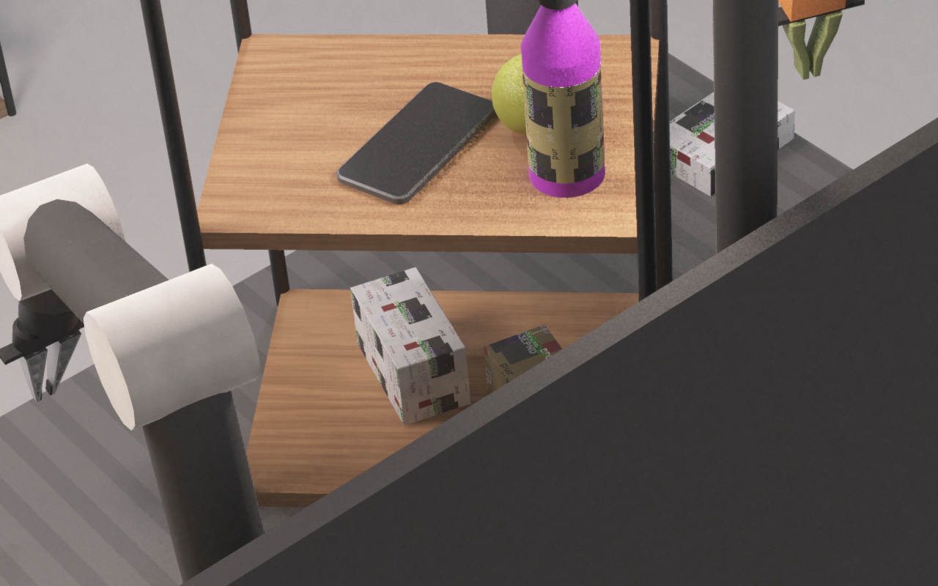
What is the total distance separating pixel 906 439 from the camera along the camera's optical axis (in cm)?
208.7

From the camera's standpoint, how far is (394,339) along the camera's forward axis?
2339 millimetres

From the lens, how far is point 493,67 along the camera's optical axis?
224.8 cm

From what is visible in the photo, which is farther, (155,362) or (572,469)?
(572,469)

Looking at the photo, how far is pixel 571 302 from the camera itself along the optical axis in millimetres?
2466

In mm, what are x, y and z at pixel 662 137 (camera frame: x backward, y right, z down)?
(-2333, 172, -138)

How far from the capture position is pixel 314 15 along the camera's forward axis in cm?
440.4

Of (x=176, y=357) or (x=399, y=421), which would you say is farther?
(x=399, y=421)

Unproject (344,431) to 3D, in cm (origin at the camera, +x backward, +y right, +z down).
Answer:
(-235.6, -11.1, 12.5)

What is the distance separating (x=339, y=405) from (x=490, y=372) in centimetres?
14.5

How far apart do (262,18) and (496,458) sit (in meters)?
2.753

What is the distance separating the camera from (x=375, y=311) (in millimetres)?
2368

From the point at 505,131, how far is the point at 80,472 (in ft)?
1.690

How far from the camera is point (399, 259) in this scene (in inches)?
100.60

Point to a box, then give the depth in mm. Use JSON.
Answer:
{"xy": [410, 346], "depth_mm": 2331}

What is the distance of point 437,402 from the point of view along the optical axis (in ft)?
7.723

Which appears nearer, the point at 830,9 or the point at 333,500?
the point at 333,500

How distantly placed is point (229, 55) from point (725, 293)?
261.2 cm
